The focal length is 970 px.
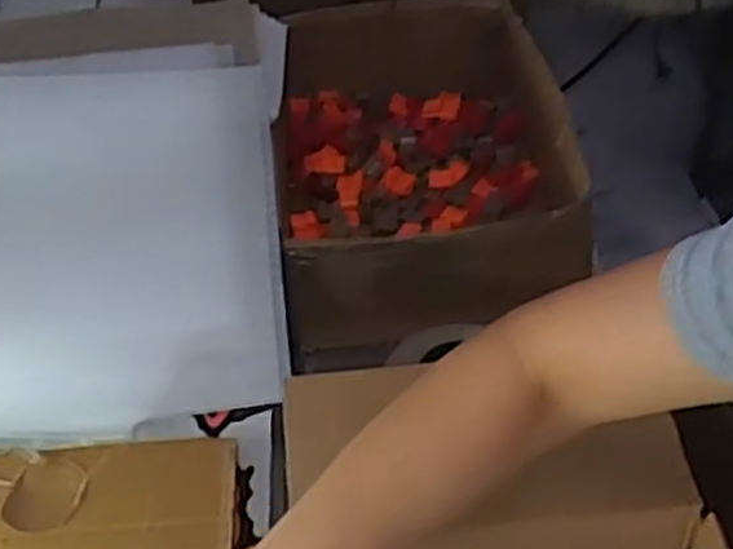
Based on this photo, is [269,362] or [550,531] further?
[269,362]

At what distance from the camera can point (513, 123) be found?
115.3cm

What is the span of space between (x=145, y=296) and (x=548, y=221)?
34.0cm

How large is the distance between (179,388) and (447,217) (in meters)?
0.454

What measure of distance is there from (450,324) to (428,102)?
423mm

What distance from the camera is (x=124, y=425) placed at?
24.90 inches

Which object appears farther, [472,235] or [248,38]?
[248,38]

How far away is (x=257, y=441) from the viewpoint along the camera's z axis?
2.134ft

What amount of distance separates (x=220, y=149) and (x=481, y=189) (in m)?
0.345

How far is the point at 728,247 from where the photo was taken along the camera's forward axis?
0.386 meters

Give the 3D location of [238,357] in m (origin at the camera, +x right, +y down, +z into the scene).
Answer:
(-0.088, 0.057, 0.667)

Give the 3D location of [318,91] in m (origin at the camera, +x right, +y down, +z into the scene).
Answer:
(-0.058, -0.222, 1.175)

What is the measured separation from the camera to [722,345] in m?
0.380

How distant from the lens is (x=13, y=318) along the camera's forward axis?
2.287 ft

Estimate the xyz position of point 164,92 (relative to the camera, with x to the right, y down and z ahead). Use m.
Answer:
(-0.181, -0.164, 0.872)

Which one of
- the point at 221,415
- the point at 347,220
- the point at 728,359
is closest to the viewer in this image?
the point at 728,359

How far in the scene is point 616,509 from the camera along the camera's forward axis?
1.865 feet

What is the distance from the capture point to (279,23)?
1118 millimetres

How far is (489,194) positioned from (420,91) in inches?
8.31

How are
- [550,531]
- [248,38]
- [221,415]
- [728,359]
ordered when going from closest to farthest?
1. [728,359]
2. [550,531]
3. [221,415]
4. [248,38]

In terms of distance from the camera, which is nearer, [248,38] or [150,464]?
[150,464]

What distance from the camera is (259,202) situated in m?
0.780

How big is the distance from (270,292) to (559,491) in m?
0.266
